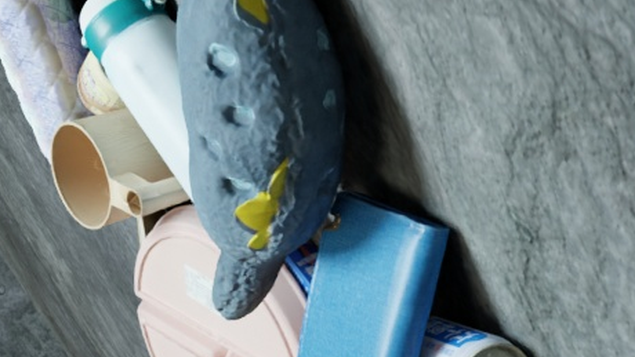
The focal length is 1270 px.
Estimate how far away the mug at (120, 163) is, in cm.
96.9
